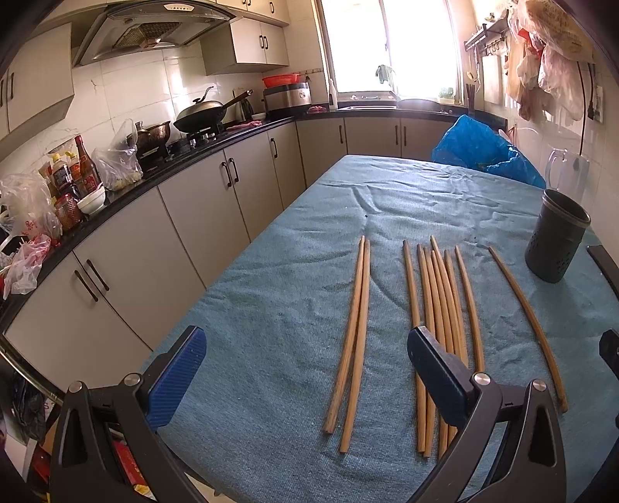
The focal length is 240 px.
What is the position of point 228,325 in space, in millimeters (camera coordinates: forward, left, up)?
(197, 70, -59)

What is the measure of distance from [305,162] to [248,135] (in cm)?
63.6

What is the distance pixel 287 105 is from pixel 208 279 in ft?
4.133

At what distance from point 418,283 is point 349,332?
0.107m

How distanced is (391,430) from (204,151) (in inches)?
42.65

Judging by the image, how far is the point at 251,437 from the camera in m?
0.124

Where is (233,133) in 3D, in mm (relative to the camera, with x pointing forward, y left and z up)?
(1065, 383, 647)

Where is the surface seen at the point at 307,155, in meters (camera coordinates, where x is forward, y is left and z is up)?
(1.616, -0.004, 0.750)

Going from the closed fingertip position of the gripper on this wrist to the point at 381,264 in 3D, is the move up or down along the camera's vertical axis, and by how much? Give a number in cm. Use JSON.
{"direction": "up", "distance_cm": 2.8}

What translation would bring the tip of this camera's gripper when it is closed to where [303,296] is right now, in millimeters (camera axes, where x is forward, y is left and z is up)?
(97, 4, -2)

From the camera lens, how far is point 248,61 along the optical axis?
1.201 metres

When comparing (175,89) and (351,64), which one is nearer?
(175,89)

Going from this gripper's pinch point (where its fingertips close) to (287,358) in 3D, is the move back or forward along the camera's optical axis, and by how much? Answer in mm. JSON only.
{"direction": "forward", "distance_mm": 45}

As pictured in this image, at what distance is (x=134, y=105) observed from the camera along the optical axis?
32.72 inches

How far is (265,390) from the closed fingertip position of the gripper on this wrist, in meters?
0.072

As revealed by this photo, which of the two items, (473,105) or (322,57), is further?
(322,57)

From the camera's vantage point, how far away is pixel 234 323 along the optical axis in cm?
19.9

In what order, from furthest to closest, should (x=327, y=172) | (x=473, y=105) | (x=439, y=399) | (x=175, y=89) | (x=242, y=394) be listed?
(x=473, y=105) > (x=175, y=89) > (x=327, y=172) > (x=242, y=394) > (x=439, y=399)

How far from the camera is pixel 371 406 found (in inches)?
5.70

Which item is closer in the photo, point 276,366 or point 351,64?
point 276,366

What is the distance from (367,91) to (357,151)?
0.815 m

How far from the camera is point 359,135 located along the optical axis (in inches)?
54.00

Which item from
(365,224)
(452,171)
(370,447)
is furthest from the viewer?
(452,171)

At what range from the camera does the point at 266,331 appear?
0.195 meters

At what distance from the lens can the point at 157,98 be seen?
0.945 meters

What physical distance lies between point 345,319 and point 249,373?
9.6cm

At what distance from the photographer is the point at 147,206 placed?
0.718 m
